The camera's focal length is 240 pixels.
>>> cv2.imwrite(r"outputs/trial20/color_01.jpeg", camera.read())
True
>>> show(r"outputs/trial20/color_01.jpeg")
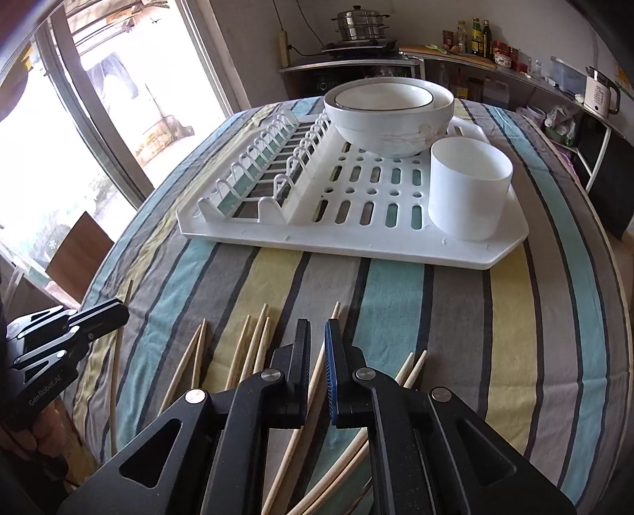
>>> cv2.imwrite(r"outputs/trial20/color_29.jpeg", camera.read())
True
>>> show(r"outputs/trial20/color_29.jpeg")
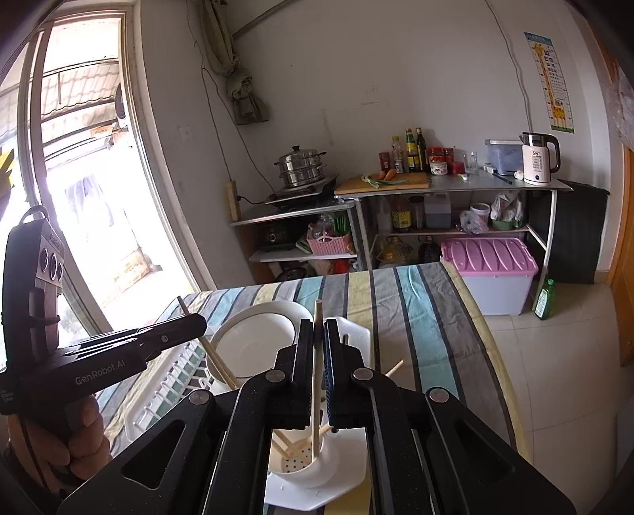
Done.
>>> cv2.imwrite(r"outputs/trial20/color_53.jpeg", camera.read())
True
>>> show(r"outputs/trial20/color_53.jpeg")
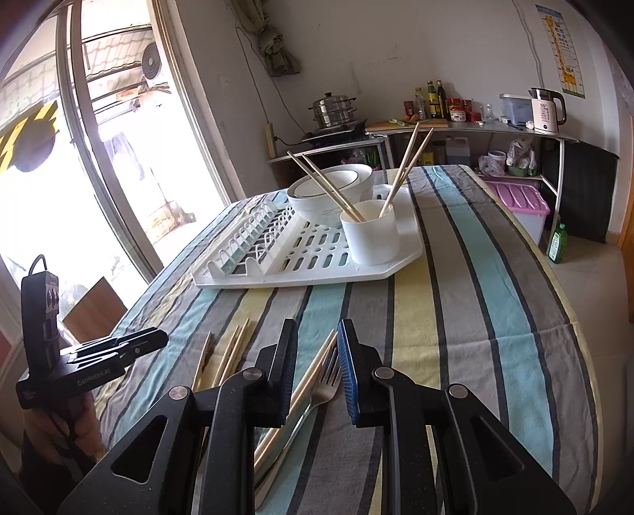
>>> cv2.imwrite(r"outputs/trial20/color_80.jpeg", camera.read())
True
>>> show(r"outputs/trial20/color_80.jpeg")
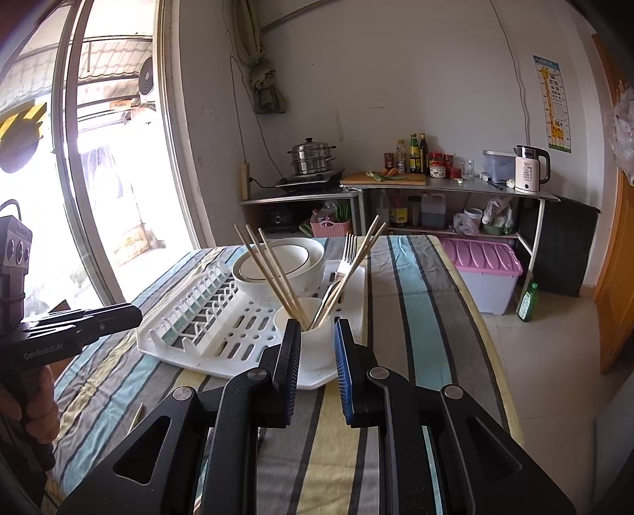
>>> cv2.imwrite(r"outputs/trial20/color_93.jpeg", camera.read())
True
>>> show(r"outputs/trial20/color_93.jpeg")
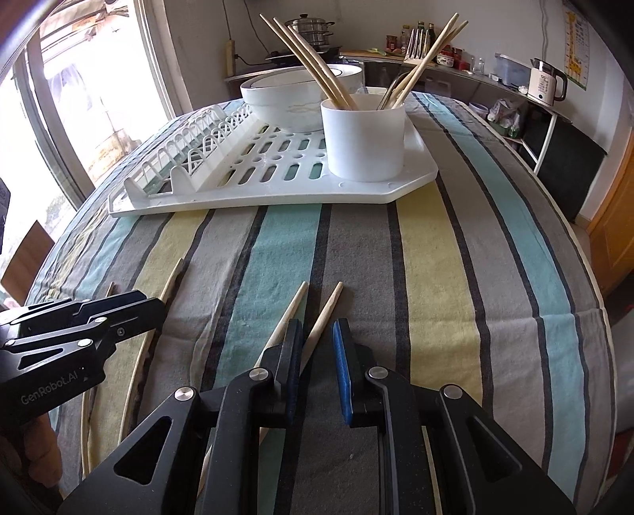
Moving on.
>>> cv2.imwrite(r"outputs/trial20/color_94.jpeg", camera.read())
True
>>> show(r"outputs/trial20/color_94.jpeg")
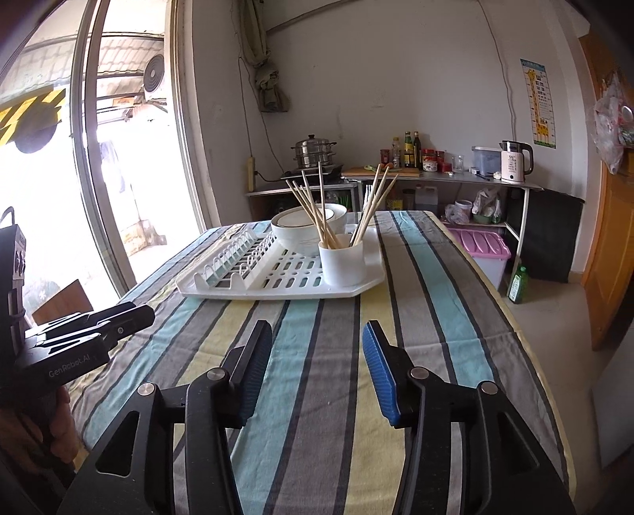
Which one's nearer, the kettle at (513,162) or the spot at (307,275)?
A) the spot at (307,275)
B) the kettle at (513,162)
A)
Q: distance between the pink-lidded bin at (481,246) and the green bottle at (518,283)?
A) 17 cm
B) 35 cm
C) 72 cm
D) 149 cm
B)
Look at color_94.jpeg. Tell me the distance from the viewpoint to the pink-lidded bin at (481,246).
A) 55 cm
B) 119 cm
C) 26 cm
B)
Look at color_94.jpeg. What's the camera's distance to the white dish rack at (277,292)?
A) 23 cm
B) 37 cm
B)
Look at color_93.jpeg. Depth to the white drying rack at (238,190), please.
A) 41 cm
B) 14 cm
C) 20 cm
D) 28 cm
C)
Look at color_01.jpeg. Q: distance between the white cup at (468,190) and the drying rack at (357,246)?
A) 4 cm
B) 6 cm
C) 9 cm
C)
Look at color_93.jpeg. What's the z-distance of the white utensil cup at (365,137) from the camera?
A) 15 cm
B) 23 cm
A)
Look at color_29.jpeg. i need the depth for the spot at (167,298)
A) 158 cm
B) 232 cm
B)
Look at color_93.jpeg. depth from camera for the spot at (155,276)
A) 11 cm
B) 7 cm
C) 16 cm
C)
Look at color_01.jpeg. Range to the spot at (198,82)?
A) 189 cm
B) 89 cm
B)
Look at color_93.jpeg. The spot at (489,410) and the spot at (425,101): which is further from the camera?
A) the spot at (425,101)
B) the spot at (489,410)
A)
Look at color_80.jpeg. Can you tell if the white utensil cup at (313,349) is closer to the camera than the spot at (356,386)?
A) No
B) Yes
A)
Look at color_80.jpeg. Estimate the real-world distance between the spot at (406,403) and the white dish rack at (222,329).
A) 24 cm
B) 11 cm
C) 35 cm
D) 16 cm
C)
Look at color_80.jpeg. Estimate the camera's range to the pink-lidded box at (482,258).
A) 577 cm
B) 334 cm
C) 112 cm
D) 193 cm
C)
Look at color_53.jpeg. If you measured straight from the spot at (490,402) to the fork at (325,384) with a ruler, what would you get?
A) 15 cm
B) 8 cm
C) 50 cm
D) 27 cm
A)
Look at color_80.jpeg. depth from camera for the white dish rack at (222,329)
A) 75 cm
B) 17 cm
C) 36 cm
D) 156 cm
C)
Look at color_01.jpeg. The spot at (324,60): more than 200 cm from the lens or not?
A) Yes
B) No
B)
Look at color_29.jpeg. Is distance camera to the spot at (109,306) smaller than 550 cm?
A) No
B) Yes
B)
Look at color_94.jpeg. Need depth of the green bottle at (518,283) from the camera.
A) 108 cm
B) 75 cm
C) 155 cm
A)
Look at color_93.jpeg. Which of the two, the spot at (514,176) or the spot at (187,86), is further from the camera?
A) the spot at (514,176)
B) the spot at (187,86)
B)
